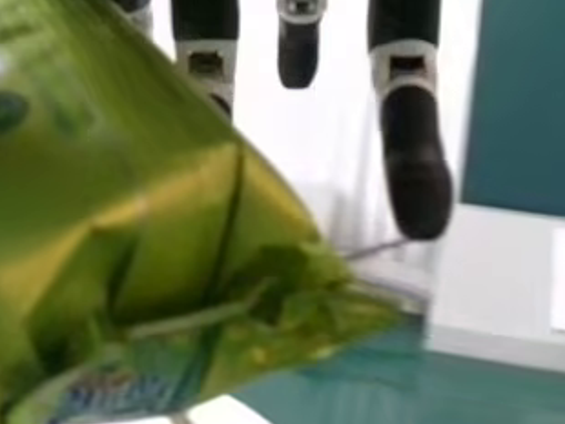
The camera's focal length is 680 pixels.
Out of the surface at column 467, row 70 and the surface at column 507, row 395, closest to the camera is the surface at column 507, row 395.
The distance from the camera to the surface at column 358, row 222 is 58 cm.
The distance from the camera to the surface at column 425, row 306 comes out to 53 cm.
From the lens, the surface at column 378, row 226 is about 57 cm away.
The surface at column 463, row 202 sits deeper in the scene than the surface at column 429, row 392, by 15 cm.
The estimated distance from the surface at column 358, row 222 to the surface at column 429, row 392 is 20 cm.
distance from the surface at column 467, row 70 to the surface at column 507, row 395 is roughly 27 cm
